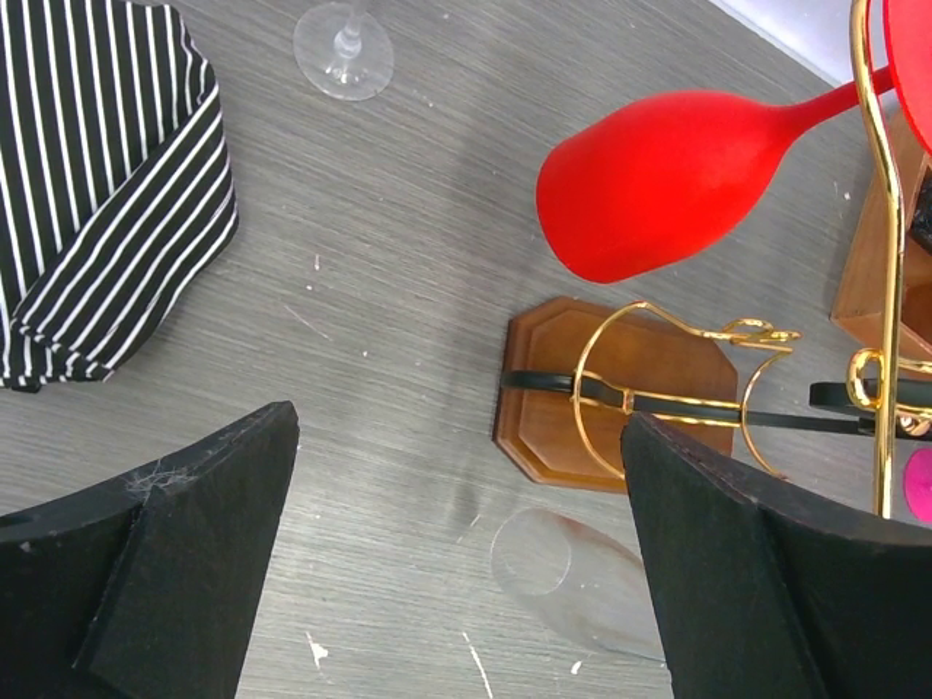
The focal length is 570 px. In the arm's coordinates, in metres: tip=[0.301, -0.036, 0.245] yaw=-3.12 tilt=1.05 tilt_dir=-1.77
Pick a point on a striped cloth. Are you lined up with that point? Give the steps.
Striped cloth: pixel (104, 175)
Where the gripper would land if lowered vertically: (328, 421)
Error right in the picture ≈ -0.131 m
Error up in the picture ≈ 0.132 m
Picture right, in the arm's axes = (cos(yaw), sin(yaw)) = (cos(-3.12), sin(-3.12)) = (-1.000, -0.022)
Picture up, in the arm's axes = (-sin(yaw), cos(yaw)) = (0.022, -1.000)
Move = error right × picture right + error up × picture up = -0.131 × (-1.000, -0.022) + 0.132 × (0.022, -1.000) = (0.134, -0.129) m
New position = tip + move = (0.301, -0.036) + (0.134, -0.129) = (0.435, -0.165) m
Distance to move = √(0.134² + (-0.129)²) = 0.186 m
Lined up (within 0.02 m)? 0.186 ≥ 0.02, so no
